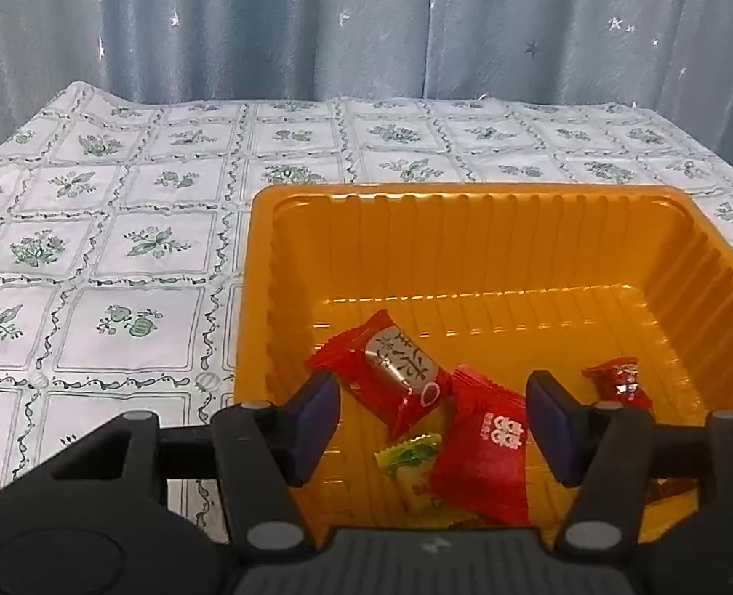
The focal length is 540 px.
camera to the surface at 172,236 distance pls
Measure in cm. about 37.3 cm
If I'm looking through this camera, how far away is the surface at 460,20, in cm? about 58.5 cm
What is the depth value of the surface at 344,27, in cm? about 55.9 cm
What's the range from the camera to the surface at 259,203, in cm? about 28.6 cm
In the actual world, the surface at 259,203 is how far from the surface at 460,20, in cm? about 44.3 cm
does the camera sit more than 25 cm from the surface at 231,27 yep
